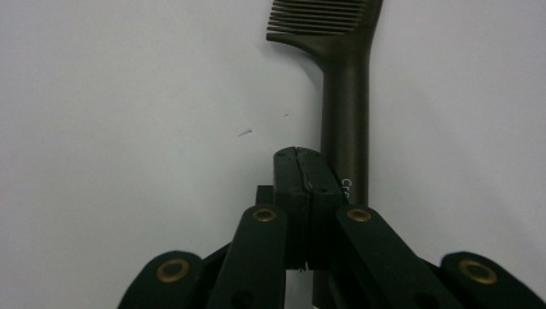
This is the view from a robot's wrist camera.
What's the depth of the spot at [86, 67] in this frame?
around 123 millimeters
60 millimeters: is the spot at [48, 133] farther than that from the camera? Write 1 for yes and 0 for no.
1
Am I right that the spot at [276, 229] is closer to the camera than the spot at [26, 195], or not? Write 1 for yes and 0 for no.
1
